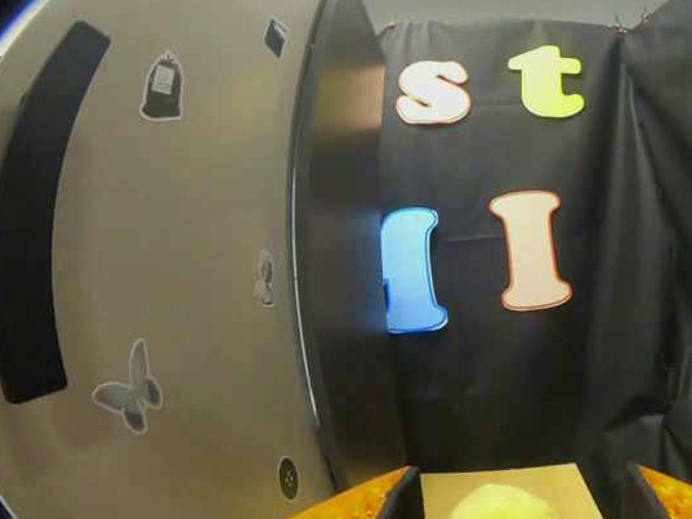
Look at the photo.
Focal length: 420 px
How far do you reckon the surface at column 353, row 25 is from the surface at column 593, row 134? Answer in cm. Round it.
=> Somewhere around 65 cm.
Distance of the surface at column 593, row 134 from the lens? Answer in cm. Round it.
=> I'd estimate 80 cm.
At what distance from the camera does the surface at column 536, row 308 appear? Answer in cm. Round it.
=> Estimated at 79 cm.
